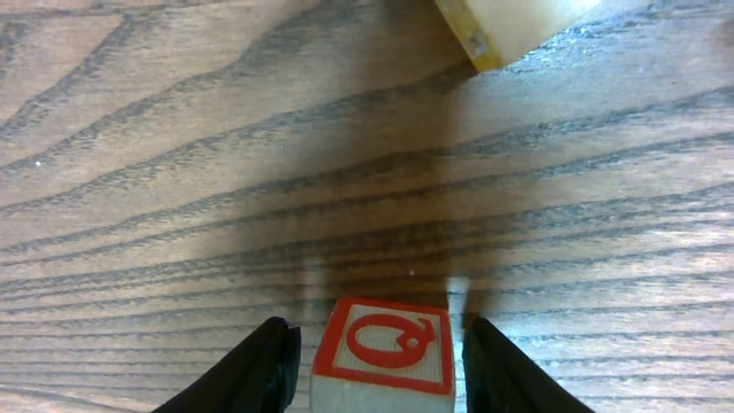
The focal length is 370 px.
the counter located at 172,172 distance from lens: 10.0cm.
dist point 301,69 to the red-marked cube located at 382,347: 6.5cm.
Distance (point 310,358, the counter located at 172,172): 6.6cm.
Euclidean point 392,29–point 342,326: 6.7cm.
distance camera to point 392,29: 8.0cm.
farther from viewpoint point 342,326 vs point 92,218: Point 92,218.
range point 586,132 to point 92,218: 13.4cm.
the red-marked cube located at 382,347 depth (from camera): 8.1cm.
